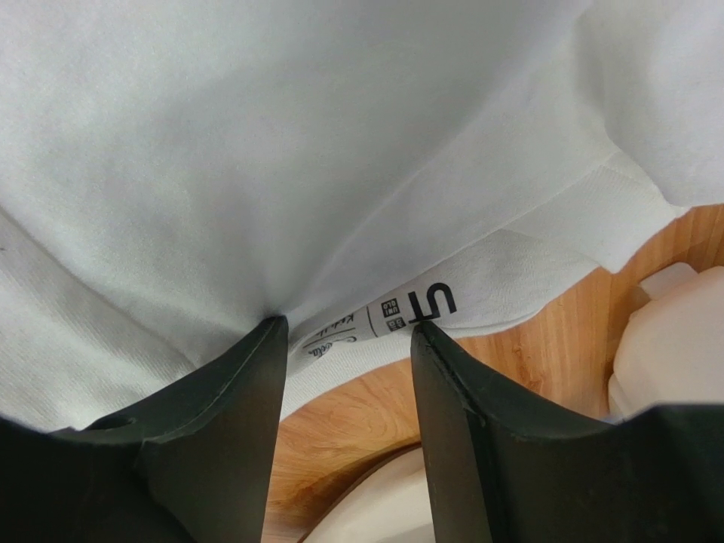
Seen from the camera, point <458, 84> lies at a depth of 4.5 in.
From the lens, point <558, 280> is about 6.7 in away.
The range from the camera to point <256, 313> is 5.7 in.
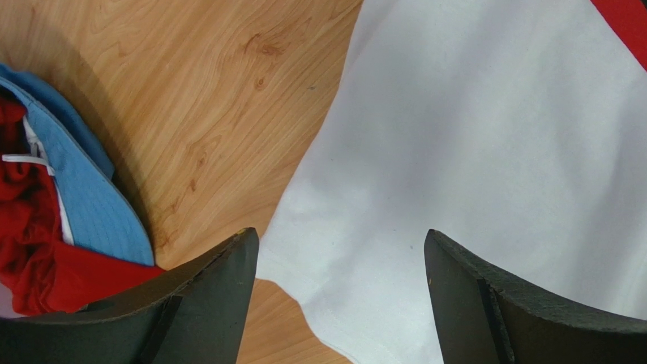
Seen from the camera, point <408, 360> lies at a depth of 9.1 in.
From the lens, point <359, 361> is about 9.9 in away.
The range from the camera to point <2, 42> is 12.2 in.
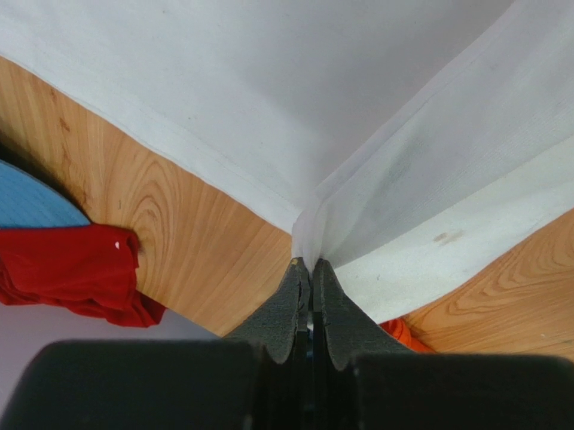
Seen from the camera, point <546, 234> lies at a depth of 6.9 in.
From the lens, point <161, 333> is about 16.9 in away.
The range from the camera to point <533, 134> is 5.4 in.
